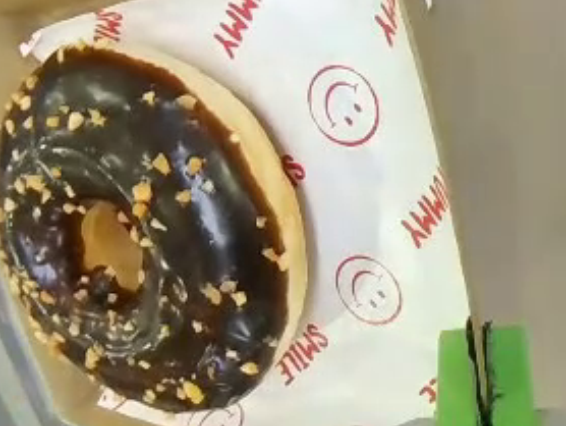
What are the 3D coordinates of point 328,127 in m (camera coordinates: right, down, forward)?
(0.010, -0.018, 0.157)

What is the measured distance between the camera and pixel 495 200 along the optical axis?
454 millimetres

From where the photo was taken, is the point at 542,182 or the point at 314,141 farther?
the point at 542,182

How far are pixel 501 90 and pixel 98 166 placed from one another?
1.069ft

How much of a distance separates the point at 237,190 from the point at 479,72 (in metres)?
0.316

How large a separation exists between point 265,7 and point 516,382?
0.298 feet

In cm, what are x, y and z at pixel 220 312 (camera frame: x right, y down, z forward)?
(-1.3, 2.0, 15.1)

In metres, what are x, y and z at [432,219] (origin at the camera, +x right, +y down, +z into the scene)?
(0.032, 0.001, 0.156)

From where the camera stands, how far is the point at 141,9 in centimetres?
16.7

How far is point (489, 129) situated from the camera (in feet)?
1.430

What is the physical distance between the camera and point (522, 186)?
1.464 ft

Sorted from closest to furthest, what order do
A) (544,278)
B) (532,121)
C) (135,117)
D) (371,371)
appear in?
(135,117) → (371,371) → (532,121) → (544,278)

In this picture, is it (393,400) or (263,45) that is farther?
(393,400)

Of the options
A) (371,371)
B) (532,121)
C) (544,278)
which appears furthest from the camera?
(544,278)

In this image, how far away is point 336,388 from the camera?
0.184 m

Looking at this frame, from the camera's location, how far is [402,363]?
6.78 inches

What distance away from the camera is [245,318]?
0.150 meters

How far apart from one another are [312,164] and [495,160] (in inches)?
12.16

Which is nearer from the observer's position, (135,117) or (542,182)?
(135,117)

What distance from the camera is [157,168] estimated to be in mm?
145

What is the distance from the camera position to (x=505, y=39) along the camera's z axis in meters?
0.411

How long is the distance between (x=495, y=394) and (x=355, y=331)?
0.184 feet

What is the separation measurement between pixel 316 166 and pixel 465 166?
0.308m
